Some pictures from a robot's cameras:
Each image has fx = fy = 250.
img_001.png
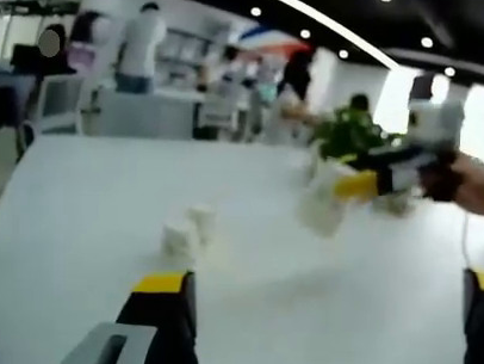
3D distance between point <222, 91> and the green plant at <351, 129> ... 242.7 cm.
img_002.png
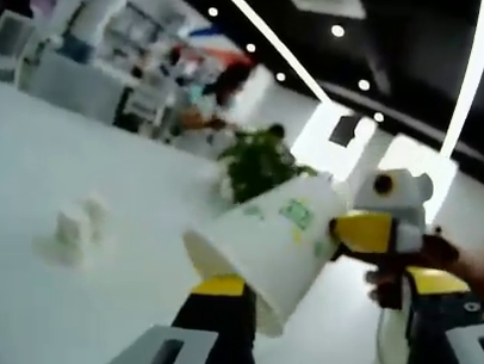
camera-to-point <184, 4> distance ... 424.2 cm.
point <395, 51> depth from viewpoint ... 261.1 cm.
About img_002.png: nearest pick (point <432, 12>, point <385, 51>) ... Point <432, 12>.
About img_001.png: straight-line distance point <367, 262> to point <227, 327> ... 34.0 cm.
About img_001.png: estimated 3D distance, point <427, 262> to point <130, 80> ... 245.2 cm.
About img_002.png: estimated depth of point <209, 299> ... 9.4 cm.
